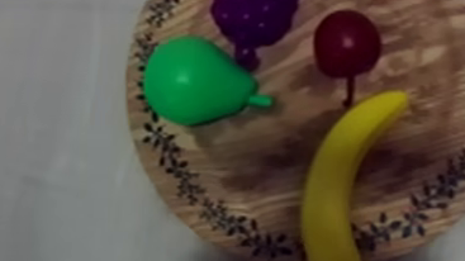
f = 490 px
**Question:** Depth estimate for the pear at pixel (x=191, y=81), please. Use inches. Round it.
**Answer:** Looks like 13 inches.

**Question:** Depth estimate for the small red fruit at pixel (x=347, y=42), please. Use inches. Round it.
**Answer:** Looks like 12 inches.

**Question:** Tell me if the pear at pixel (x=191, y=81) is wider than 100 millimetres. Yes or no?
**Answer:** No

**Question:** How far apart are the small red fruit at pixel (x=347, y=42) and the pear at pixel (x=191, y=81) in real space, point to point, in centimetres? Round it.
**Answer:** About 11 centimetres apart.

